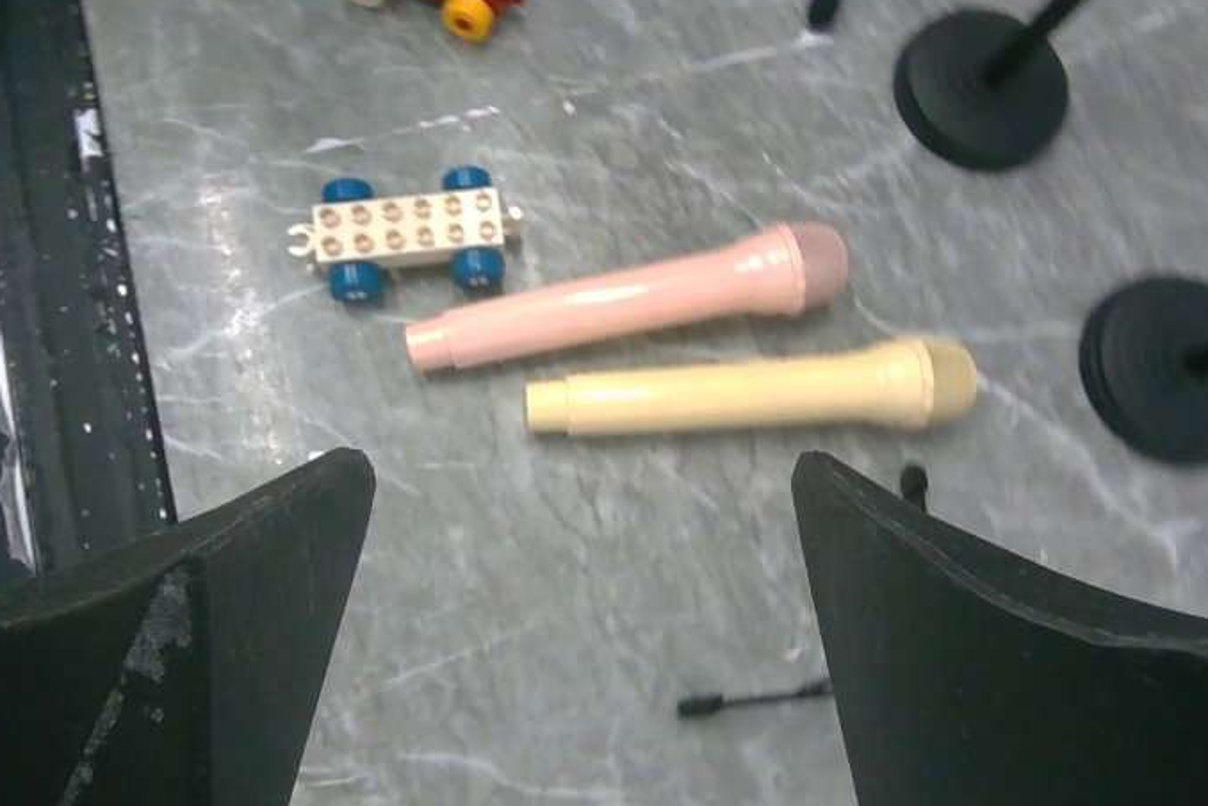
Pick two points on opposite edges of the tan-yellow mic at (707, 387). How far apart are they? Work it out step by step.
True span ~ 23.2 cm
Edges: (526, 390), (976, 383)
Span in pixels = sqrt((976 - 526)**2 + (390 - 383)**2) = 450 px
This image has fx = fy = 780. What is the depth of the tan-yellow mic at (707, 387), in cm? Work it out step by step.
Depth = focal length * true span / span in pixels = 780 * 23.2 / 450 = 40.2 cm
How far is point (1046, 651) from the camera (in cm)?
6.4
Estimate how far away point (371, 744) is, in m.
0.369
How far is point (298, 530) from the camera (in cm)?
11.7
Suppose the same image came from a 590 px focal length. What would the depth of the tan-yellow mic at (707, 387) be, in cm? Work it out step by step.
Depth = focal length * true span / span in pixels = 590 * 23.2 / 450 = 30.4 cm
